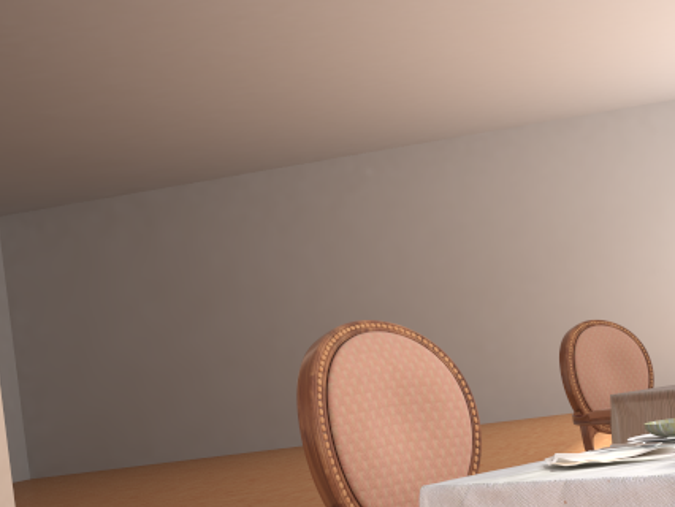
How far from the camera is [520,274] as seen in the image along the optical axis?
19287mm

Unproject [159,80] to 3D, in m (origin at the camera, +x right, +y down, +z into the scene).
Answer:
(-1.74, -1.69, 13.97)

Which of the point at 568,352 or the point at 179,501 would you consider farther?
the point at 179,501

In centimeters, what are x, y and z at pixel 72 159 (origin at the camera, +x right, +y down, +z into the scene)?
(-328, -116, 1760)

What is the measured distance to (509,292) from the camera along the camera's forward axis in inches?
760

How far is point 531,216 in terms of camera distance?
19279 millimetres

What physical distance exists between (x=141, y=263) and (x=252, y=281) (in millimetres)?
1751

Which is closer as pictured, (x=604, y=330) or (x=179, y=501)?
(x=604, y=330)

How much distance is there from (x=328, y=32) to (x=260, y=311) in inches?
314

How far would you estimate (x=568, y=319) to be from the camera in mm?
19065

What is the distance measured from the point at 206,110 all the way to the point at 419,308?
208 inches

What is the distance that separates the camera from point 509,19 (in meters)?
13.3

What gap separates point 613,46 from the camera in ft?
49.4

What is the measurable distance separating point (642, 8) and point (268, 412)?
9.02 metres

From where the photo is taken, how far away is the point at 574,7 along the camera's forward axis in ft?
43.1

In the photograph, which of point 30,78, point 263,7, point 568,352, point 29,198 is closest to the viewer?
point 568,352

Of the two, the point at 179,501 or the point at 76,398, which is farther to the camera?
the point at 76,398

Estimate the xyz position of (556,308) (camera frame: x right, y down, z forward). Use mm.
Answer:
(3005, 749, 19126)

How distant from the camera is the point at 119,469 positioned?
797 inches

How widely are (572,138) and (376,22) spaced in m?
7.00

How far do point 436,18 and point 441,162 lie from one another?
6.85 meters

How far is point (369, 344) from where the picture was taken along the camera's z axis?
8.09 feet

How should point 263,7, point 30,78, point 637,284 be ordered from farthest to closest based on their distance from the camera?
point 637,284
point 30,78
point 263,7
